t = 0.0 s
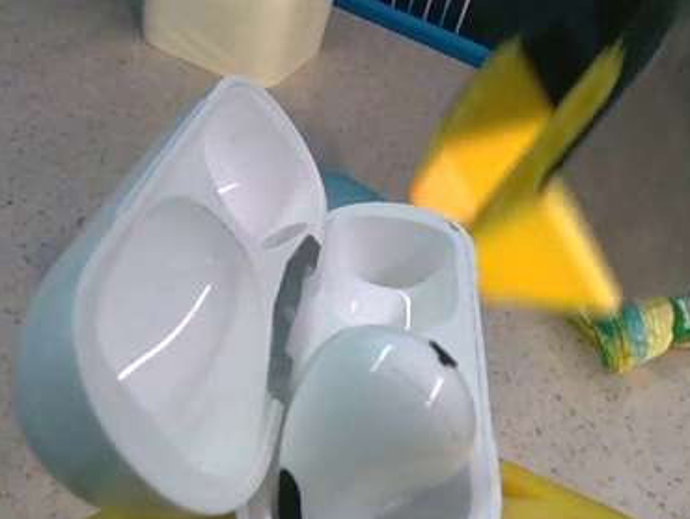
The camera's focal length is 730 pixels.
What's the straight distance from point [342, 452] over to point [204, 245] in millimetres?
23mm
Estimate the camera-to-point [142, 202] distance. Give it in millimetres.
Its depth is about 61mm.
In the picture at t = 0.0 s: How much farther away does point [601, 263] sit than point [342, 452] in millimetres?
I'd say 97mm.
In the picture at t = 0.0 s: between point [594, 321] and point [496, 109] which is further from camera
That would be point [594, 321].
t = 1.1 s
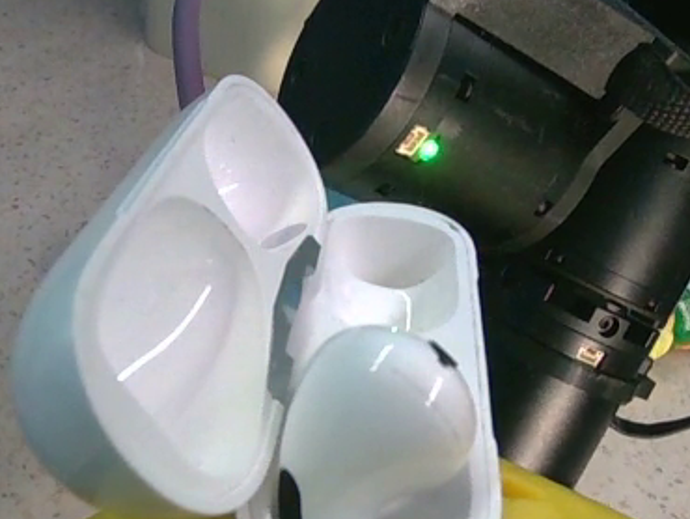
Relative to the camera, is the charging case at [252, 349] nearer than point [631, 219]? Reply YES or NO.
YES.
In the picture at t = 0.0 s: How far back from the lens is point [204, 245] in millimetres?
68mm.
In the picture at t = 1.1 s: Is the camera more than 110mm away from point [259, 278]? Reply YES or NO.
NO.
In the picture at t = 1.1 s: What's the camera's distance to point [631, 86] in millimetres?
Around 153mm.
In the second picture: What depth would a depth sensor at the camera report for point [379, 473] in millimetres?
Maybe 63mm.
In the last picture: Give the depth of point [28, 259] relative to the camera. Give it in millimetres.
Depth: 369mm.
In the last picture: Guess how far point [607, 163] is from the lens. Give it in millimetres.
I'd say 186mm.
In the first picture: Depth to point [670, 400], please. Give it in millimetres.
The camera is 394mm from point [670, 400].
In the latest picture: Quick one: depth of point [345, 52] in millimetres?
The camera is 160mm from point [345, 52].
